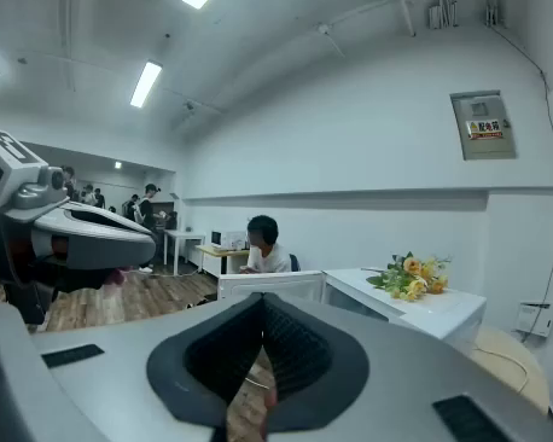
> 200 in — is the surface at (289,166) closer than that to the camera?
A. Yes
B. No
A.
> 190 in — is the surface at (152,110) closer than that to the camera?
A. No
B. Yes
B.
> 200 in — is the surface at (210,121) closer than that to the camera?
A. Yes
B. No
A.
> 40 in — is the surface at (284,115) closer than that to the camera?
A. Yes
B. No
B.
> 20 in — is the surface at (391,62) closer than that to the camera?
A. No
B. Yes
A.
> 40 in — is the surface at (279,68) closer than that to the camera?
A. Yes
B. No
B.
